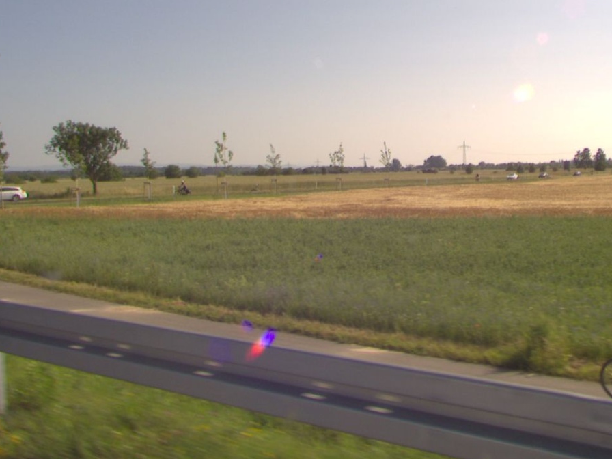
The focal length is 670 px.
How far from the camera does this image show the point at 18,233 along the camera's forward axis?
3592 centimetres

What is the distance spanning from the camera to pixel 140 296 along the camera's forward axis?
20.2 metres

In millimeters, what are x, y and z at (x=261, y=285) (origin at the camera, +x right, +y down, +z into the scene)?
(-1187, 1498, 19538)

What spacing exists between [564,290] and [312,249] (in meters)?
12.3

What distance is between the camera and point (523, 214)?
1666 inches

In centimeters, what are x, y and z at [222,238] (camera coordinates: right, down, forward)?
(-354, 34, 2994)

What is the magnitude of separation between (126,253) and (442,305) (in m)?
13.0

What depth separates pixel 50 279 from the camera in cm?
2385

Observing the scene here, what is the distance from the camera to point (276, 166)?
77.3m

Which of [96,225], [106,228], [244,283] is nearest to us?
[244,283]

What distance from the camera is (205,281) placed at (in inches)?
826

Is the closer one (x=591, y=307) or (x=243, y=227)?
(x=591, y=307)

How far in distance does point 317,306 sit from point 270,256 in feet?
28.4

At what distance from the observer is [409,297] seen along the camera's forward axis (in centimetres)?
1691

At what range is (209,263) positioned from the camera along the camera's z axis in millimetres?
24251

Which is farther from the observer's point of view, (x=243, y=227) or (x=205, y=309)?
(x=243, y=227)

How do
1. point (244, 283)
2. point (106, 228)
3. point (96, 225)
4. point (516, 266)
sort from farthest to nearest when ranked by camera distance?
point (96, 225) → point (106, 228) → point (516, 266) → point (244, 283)

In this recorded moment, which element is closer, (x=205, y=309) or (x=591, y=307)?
(x=591, y=307)

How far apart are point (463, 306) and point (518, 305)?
1618 millimetres

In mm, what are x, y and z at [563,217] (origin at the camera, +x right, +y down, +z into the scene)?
(15737, -640, 39557)

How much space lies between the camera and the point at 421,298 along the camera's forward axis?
1688 cm

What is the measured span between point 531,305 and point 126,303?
1107 centimetres

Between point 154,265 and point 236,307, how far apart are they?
13.3ft
